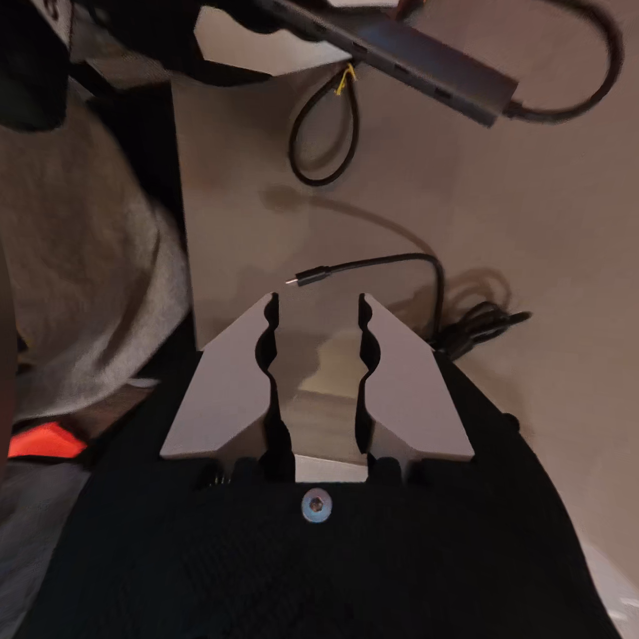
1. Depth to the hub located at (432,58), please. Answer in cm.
Its depth is about 11.4 cm.
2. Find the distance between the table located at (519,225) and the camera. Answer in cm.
21.0 cm from the camera.
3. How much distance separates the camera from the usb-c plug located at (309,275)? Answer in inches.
Around 8.9 in.
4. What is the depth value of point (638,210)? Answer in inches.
Around 7.9 in.
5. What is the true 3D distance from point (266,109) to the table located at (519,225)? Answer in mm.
Somewhere around 215 mm.
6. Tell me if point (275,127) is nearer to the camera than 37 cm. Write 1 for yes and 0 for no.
1
